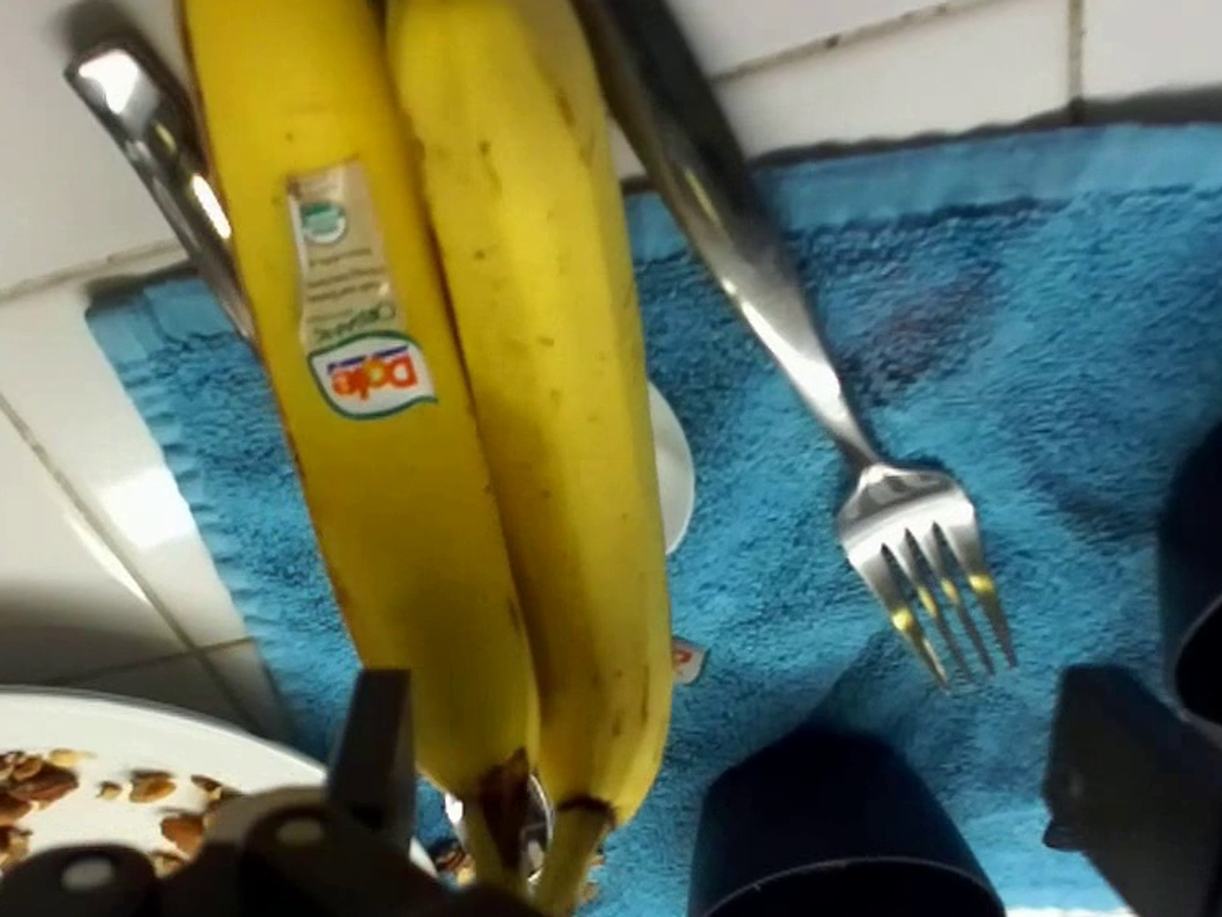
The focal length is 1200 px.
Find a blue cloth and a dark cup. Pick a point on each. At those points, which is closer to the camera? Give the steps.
Blue cloth: pixel (1085, 279), depth ≈ 23.2 cm
Dark cup: pixel (803, 815), depth ≈ 30.8 cm
Compare the depths: 23.2 < 30.8
Answer: blue cloth
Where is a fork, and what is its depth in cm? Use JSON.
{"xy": [904, 521], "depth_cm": 27.1}
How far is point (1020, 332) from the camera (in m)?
0.240
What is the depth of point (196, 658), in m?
0.321
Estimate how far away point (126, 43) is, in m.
0.205
